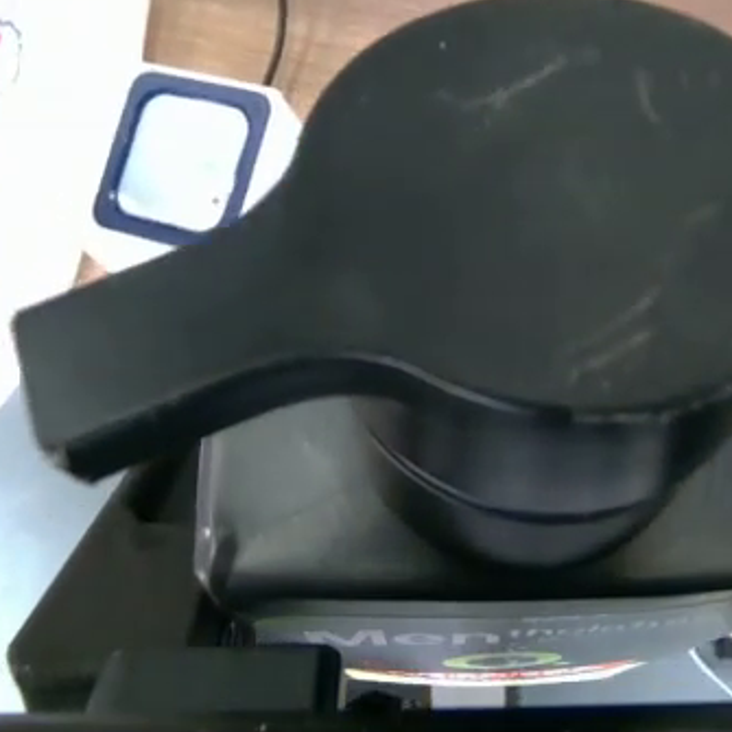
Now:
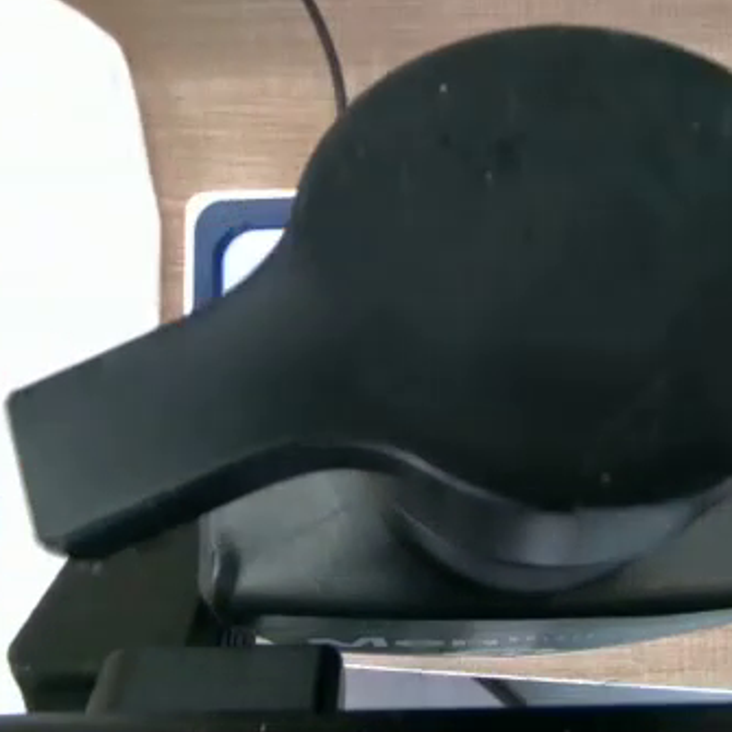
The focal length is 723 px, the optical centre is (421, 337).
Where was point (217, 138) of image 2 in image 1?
[201, 47]
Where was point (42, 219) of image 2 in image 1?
[67, 74]
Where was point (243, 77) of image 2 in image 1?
[233, 7]
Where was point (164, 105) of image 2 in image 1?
[172, 15]
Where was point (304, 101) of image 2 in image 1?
[264, 33]
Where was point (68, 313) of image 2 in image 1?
[60, 139]
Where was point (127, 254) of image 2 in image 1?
[108, 107]
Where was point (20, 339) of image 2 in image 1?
[25, 149]
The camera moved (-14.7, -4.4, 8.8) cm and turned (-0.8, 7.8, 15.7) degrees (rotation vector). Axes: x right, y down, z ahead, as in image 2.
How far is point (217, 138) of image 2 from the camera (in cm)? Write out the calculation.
In image 1: (201, 47)
Lens distortion: small
Corrected for the turn = (201, 47) rotated by (0.8, -7.8, -15.7) degrees = (9, 106)
Parallax in x = 9 − 217 = -208 px
Pixels from centre = 9 − 421 = -412 px
Depth = (focal length × move right − pixels from centre × move ahead) ÷ parallax = (723 × (-14.7) − (-412) × 8.8) ÷ (-208) = (-10628.1 − (-3625.6)) ÷ (-208) = -7002.5 ÷ (-208) = 33.7 cm
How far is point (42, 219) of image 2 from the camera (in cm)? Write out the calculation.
In image 1: (67, 74)
Lens distortion: small
Corrected for the turn = (67, 74) rotated by (0.8, -7.8, -15.7) degrees = (-133, 169)
Parallax in x = -133 − 42 = -175 px
Pixels from centre = -133 − 421 = -554 px
Depth = (focal length × move right − pixels from centre × move ahead) ÷ parallax = (723 × (-14.7) − (-554) × 8.8) ÷ (-175) = (-10628.1 − (-4875.2)) ÷ (-175) = -5752.9 ÷ (-175) = 32.9 cm
